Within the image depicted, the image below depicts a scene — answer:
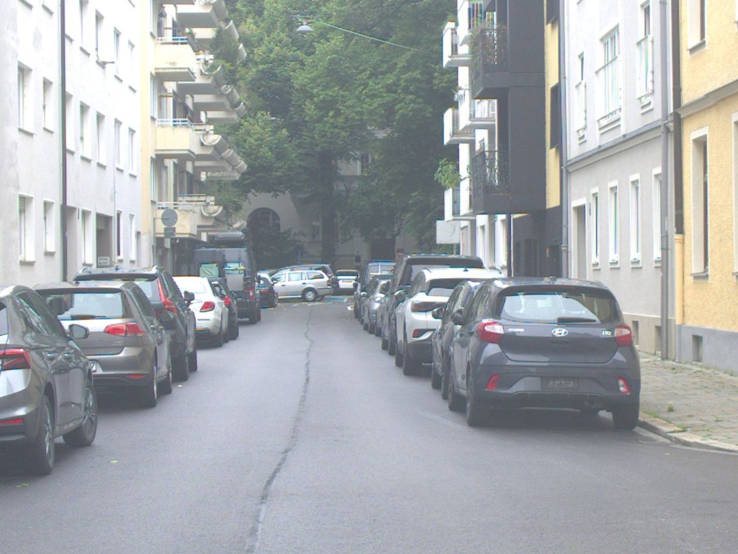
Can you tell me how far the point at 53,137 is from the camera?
44942 millimetres

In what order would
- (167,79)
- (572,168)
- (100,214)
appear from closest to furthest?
(572,168)
(100,214)
(167,79)

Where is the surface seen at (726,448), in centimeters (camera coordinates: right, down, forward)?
(309, 147, 1745)

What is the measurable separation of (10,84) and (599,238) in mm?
12776

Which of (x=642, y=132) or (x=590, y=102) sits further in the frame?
(x=590, y=102)

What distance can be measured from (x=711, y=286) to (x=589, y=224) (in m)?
13.4

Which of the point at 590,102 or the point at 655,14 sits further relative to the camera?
the point at 590,102

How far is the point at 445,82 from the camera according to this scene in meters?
78.2

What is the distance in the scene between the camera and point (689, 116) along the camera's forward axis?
3138 centimetres

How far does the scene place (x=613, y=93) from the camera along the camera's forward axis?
38.9 metres

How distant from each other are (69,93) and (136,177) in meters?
11.9

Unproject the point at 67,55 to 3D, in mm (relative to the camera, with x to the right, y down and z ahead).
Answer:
(-7120, -5199, 47212)

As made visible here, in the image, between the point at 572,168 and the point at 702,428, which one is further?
the point at 572,168

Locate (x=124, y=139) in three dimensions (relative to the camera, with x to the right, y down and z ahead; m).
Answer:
(-7.03, -3.95, 57.64)

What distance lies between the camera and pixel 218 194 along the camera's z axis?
78722 mm

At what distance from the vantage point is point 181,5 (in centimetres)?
7299

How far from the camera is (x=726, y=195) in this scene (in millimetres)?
29749

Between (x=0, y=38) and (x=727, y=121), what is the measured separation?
1771 cm

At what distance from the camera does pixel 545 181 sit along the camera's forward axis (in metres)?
47.5

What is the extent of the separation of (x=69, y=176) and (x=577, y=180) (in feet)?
39.0

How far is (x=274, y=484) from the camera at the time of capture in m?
14.0

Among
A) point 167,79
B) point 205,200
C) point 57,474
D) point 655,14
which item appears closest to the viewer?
point 57,474

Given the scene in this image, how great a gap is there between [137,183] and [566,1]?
17233mm
